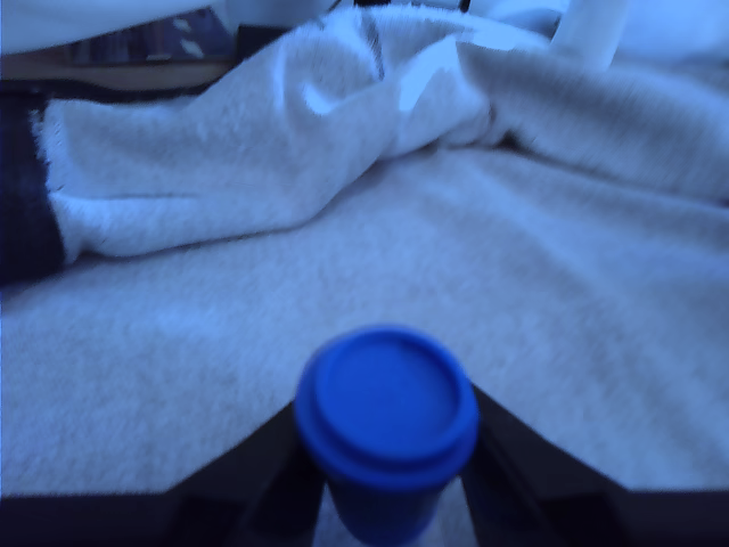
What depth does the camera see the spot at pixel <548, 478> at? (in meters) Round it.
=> 0.08 m
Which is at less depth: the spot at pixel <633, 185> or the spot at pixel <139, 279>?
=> the spot at pixel <139, 279>
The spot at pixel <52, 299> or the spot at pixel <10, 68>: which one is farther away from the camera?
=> the spot at pixel <10, 68>
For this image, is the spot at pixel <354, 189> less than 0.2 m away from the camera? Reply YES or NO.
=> NO
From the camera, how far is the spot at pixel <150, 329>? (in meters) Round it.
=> 0.17 m
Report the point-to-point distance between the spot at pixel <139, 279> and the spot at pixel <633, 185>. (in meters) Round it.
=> 0.25 m
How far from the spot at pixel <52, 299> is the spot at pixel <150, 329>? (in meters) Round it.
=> 0.04 m
